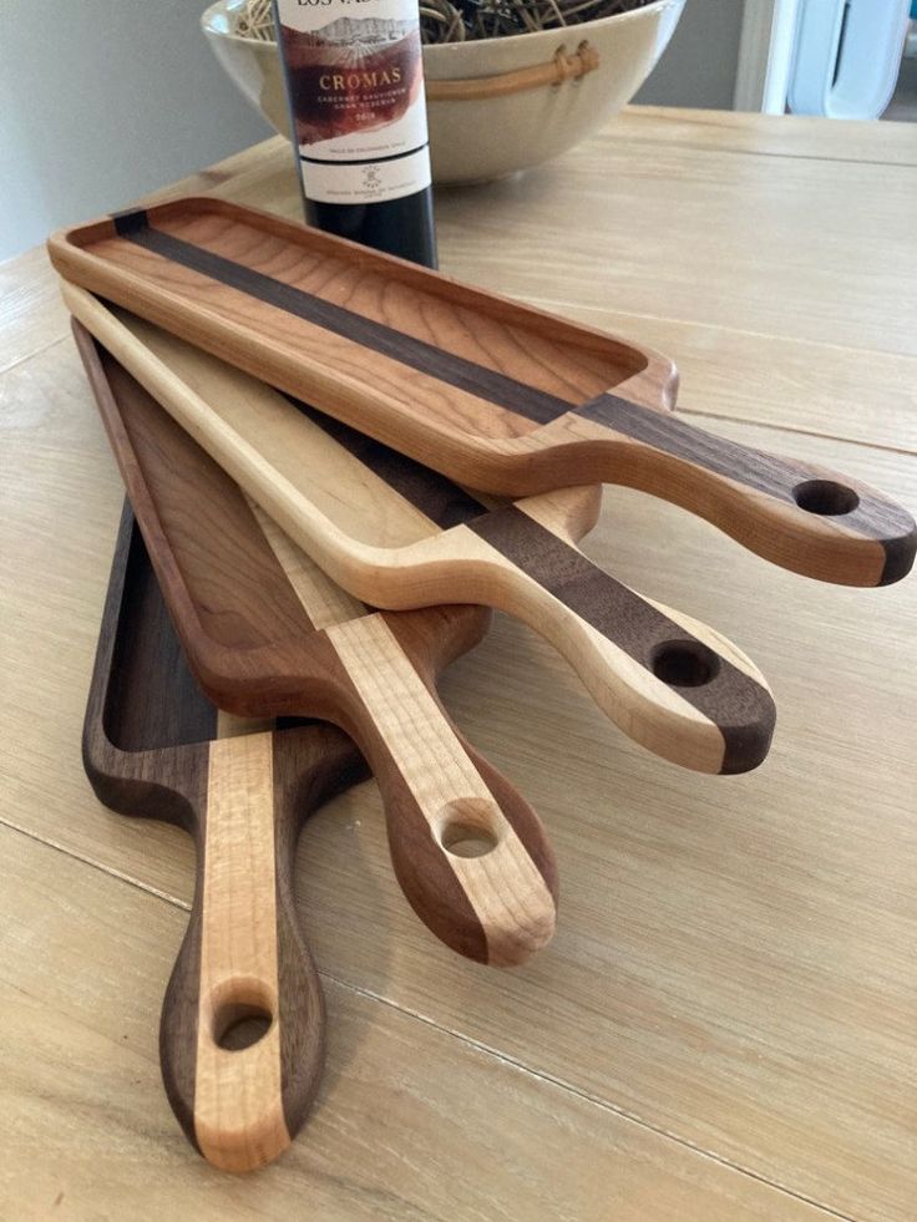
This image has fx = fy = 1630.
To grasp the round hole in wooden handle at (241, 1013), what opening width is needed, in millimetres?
I'd put it at 24mm.
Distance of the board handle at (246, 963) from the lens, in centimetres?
49.6cm or so.
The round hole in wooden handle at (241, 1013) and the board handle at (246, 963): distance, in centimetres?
1.6cm or so.
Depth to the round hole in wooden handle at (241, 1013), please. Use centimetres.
49.7cm.
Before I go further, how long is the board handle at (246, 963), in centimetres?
I'd put the board handle at (246, 963) at 13.2cm.
